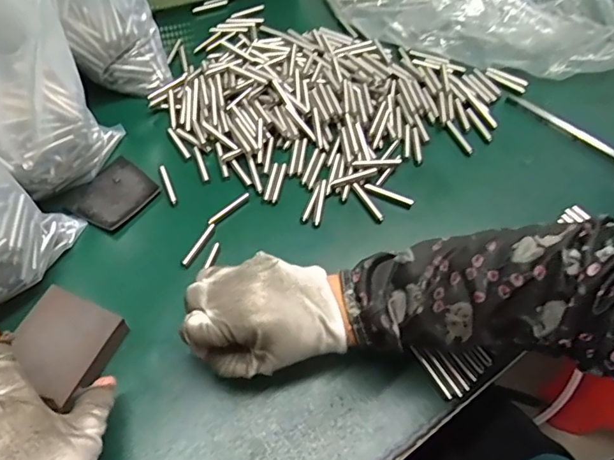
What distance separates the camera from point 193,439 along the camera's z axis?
34.5cm

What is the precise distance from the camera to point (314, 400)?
36.8cm

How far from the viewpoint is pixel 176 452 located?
33.8cm

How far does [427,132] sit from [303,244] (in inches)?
7.82

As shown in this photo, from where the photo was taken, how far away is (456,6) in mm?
572

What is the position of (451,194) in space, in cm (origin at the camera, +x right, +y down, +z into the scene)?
(14.5, -3.7, 50.3)

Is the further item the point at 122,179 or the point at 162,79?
the point at 162,79

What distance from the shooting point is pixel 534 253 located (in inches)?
11.85

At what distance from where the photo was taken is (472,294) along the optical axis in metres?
0.314

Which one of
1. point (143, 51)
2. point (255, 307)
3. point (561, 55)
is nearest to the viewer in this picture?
point (255, 307)

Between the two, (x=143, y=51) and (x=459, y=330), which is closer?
(x=459, y=330)

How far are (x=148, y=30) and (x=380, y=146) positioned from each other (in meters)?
0.284

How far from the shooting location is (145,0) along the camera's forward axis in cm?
52.1

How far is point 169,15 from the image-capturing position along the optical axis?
65.0 centimetres

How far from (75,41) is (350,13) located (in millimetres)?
356

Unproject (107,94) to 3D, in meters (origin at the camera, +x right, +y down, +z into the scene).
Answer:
(-0.229, -0.155, 0.539)

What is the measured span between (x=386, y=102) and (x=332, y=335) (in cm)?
29.8

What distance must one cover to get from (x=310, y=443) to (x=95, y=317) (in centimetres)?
18.8

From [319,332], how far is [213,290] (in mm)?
79

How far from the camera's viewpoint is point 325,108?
52.9cm

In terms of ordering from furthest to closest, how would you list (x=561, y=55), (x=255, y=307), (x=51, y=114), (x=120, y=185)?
(x=561, y=55) → (x=120, y=185) → (x=51, y=114) → (x=255, y=307)

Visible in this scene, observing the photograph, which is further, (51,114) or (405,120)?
(405,120)

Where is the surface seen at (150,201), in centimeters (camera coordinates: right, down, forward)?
(-15.3, -2.8, 46.4)
